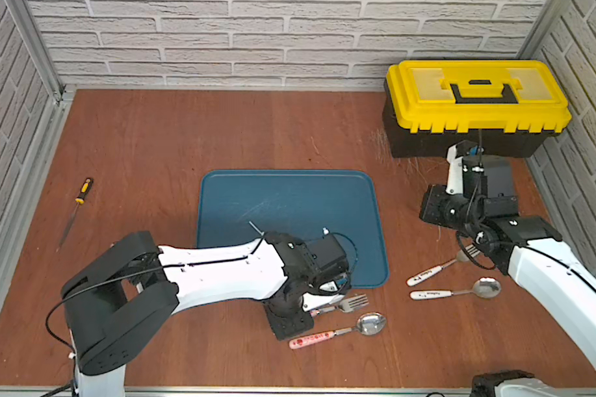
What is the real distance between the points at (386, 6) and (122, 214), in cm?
74.8
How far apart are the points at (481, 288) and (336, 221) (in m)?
0.296
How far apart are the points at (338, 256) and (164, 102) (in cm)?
67.9
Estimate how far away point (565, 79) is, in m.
1.035
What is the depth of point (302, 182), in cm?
104.4
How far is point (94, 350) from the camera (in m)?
0.457
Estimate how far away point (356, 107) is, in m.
1.204
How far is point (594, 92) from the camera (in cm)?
94.2
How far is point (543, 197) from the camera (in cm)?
108.9
